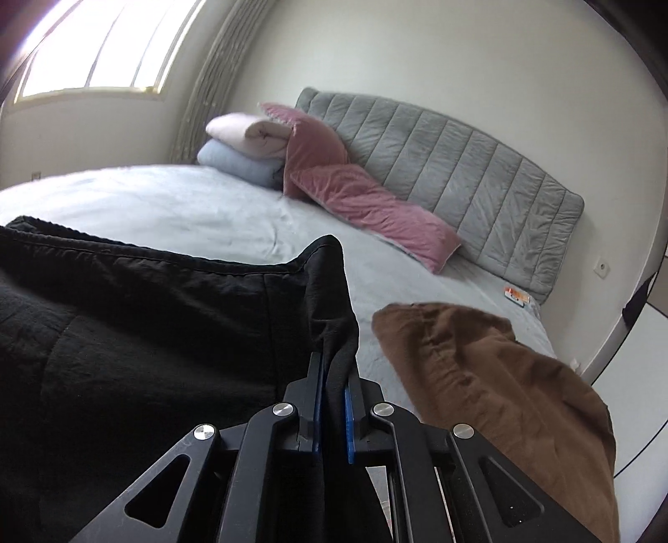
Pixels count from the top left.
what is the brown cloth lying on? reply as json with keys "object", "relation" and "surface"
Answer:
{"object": "brown cloth", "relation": "on", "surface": "bed"}
What's farther from the viewpoint: the point at (511,359) or the point at (325,349)? Reply in plain English.
Answer:
The point at (511,359) is further away.
Is the point at (216,190) more remote from the camera than the point at (359,112)? Write 1 for yes and 0 for no.
Answer:
0
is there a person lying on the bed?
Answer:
no, nobody's there
Is the brown garment at (501,384) nearer the camera than the point at (539,253), or is it the reverse? Reply in plain English.
Answer:
The closer one is the brown garment at (501,384).
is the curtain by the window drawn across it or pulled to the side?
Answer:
the curtain is pulled to the side of the window.
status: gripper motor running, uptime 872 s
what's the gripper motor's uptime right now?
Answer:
872 s
Tell me how far into the scene the grey headboard at (459,176) sits, measured from the camera. (in cm) Round it. Reply in plain English.
Answer:
Somewhere near 102cm.
